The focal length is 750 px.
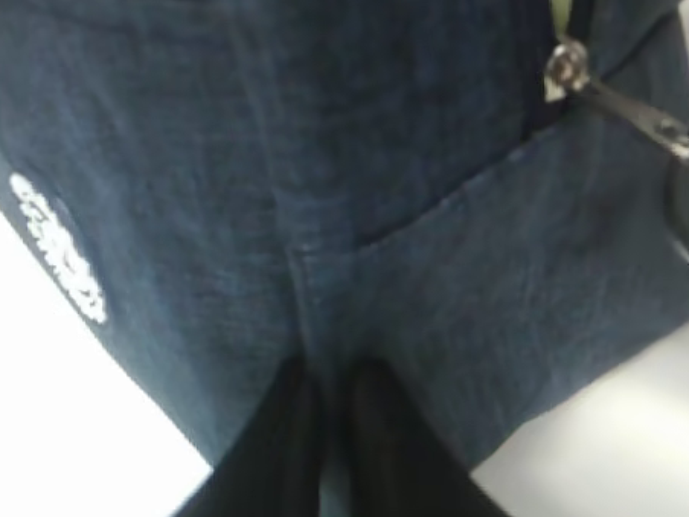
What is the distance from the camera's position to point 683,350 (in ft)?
0.613

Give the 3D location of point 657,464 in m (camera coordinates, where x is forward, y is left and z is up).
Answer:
(0.173, -0.070, -0.046)

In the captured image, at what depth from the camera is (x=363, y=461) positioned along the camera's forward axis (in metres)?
0.093

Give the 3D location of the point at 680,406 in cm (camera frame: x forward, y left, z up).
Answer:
(17.9, -7.8, -3.4)

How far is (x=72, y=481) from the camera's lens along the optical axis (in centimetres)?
22.2

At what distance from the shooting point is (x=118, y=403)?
0.769 feet

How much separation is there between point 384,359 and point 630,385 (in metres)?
0.089

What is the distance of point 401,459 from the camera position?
0.292ft

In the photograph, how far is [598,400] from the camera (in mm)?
185

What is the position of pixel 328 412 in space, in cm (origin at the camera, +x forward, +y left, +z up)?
(10.6, 0.2, -2.1)

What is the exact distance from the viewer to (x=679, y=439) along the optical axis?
0.573 feet

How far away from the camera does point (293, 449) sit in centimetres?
9.1

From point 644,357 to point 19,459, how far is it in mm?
182

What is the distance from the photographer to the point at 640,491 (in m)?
0.170
